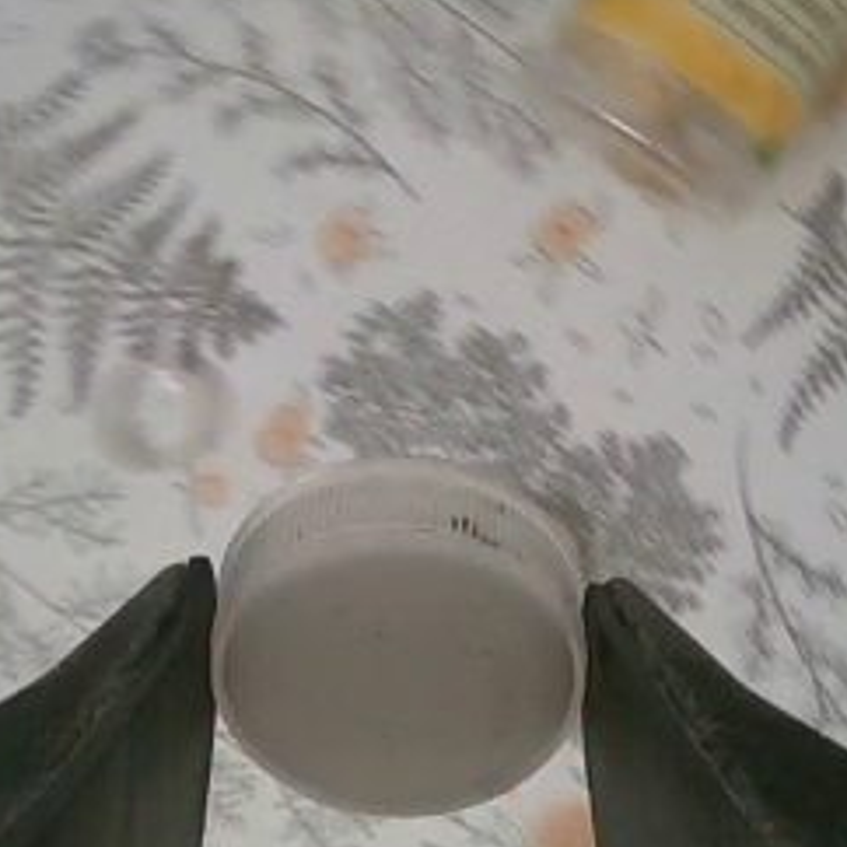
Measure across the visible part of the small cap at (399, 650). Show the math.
True size ~ 3.8 cm
Opposite edges: (399, 463), (399, 813)
Size in pixels = 813 - 463 = 350 px
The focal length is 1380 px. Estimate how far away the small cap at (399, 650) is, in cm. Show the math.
Depth = focal length * true size / size in pixels = 1380 * 3.8 / 350 = 15.0 cm
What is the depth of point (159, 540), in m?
0.402
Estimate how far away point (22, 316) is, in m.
0.419
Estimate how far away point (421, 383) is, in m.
0.381
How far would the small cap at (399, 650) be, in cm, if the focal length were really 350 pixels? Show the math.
Depth = focal length * true size / size in pixels = 350 * 3.8 / 350 = 3.8 cm
